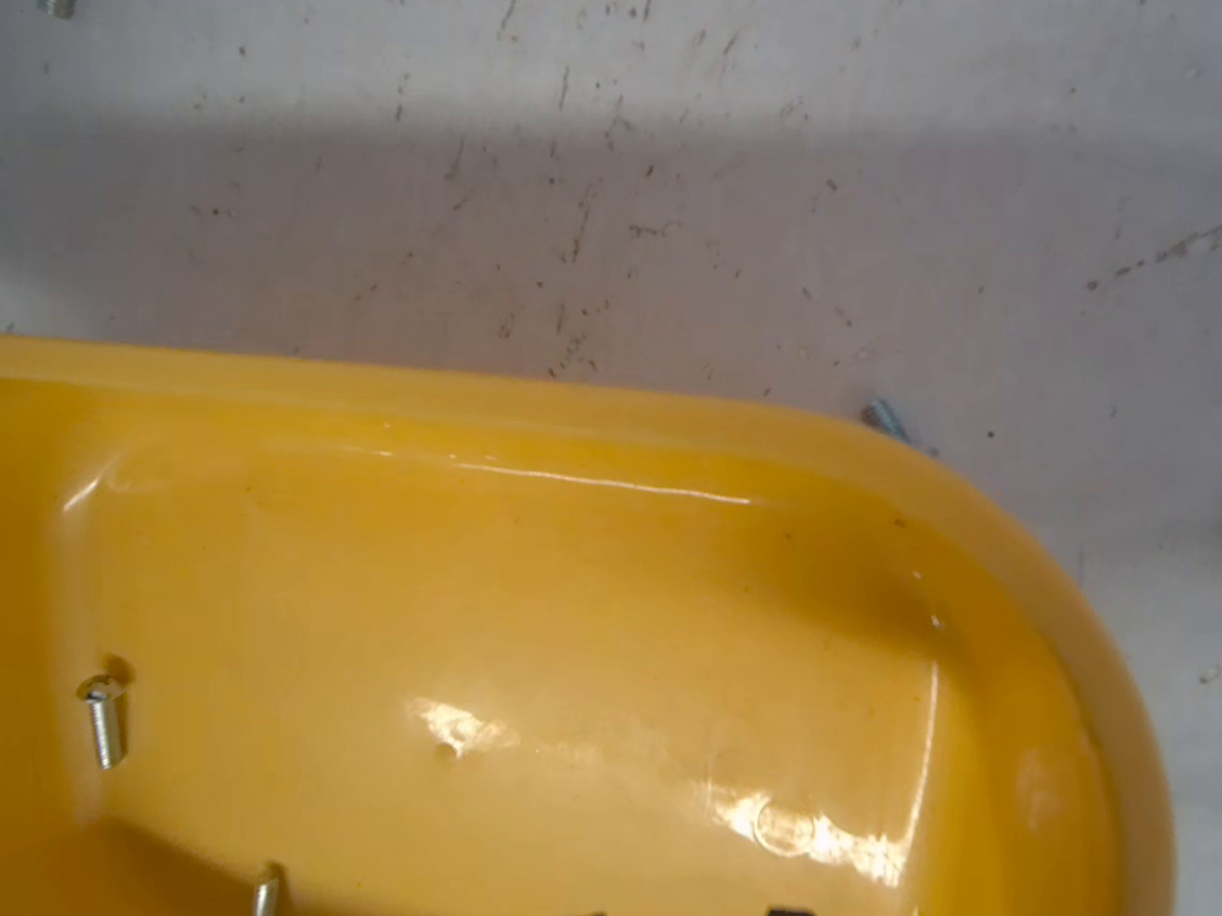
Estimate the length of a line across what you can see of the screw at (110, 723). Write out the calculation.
Physical size ~ 2.3 cm
Edge pixels: (96, 676), (122, 760)
Size in pixels = sqrt((122 - 96)**2 + (760 - 676)**2) = 88 px
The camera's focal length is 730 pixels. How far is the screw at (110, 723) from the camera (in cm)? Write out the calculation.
Distance from the camera = focal length * physical size / size in pixels = 730 * 2.3 / 88 = 19.1 cm
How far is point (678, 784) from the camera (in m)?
0.167
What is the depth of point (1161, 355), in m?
0.136
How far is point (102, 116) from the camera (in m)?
0.166
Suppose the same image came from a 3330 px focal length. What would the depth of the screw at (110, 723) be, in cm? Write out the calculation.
Distance from the camera = focal length * physical size / size in pixels = 3330 * 2.3 / 88 = 87.0 cm
